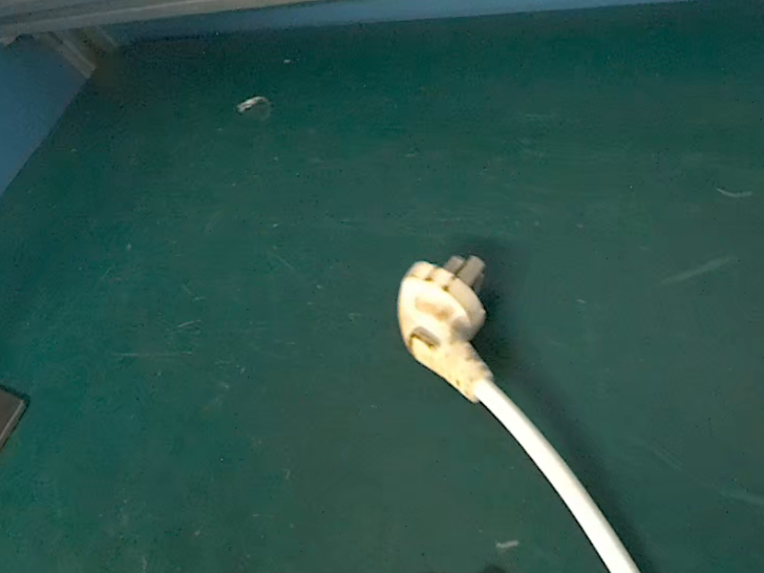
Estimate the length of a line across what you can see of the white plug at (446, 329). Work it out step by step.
Real size: about 3.2 cm
Edges: (401, 333), (479, 327)
Size in pixels = sqrt((479 - 401)^2 + (333 - 327)^2) = 78 px
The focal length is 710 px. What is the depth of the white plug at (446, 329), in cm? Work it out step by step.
Distance from the camera = focal length * real size / size in pixels = 710 * 3.2 / 78 = 29.1 cm
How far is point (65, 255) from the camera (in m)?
0.48
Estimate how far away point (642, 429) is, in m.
0.24
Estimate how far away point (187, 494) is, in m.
0.31
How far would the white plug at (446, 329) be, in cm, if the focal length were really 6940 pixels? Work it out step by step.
Distance from the camera = focal length * real size / size in pixels = 6940 * 3.2 / 78 = 284.7 cm
